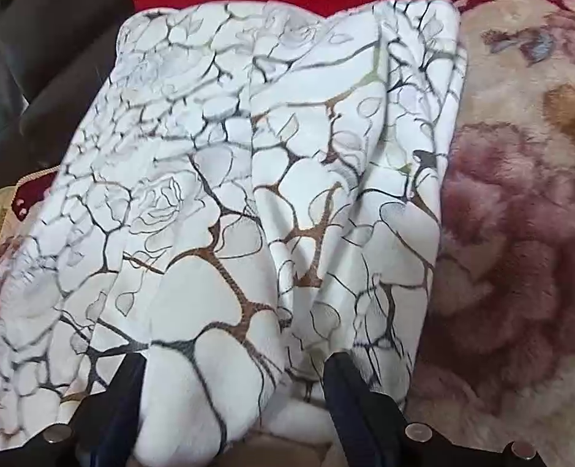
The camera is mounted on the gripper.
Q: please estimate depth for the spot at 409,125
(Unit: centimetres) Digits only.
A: 15.4
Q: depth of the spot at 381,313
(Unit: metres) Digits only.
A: 0.116
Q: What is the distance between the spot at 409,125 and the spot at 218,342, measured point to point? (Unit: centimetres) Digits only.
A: 12.0
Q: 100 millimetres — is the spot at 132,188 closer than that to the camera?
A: No
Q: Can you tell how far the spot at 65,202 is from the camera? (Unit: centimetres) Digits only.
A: 20.8
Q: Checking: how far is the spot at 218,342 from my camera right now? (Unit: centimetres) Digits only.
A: 9.5
